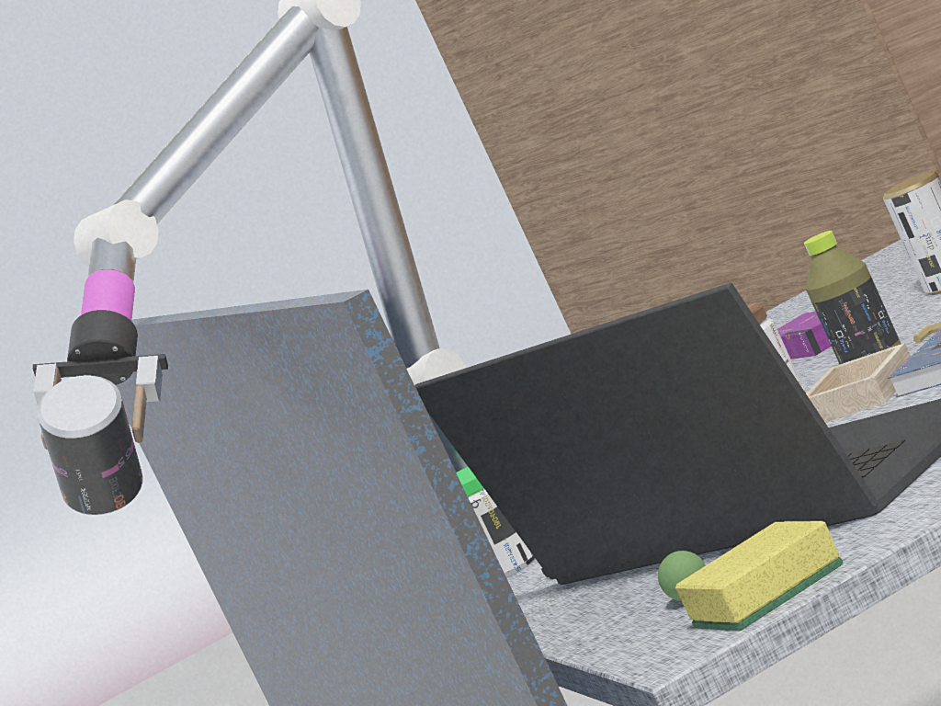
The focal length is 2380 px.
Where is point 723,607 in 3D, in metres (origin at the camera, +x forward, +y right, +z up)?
(1.757, 0.187, -0.188)

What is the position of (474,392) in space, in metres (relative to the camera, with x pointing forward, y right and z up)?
(2.020, 0.004, -0.034)

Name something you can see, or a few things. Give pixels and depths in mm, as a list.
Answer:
- ball (677,571): 1872 mm
- sponge (759,575): 1762 mm

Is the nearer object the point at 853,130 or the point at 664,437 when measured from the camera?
the point at 664,437

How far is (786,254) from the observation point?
6.490 metres

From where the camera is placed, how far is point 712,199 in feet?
21.742

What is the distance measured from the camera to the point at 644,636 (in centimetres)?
185.2

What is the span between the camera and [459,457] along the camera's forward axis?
2.358m

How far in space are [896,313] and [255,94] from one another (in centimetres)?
75.6

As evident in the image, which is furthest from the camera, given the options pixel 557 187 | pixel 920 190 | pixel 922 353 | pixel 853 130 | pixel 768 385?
pixel 557 187

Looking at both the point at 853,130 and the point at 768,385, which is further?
the point at 853,130

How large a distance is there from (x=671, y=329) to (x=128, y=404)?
96.9cm

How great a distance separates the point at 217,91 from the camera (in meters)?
2.329

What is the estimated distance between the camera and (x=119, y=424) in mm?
2064

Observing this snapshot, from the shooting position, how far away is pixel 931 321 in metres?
2.474

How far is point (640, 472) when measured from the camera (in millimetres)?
1982

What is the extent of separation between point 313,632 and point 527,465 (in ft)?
1.221

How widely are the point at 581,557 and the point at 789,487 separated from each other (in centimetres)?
24.8
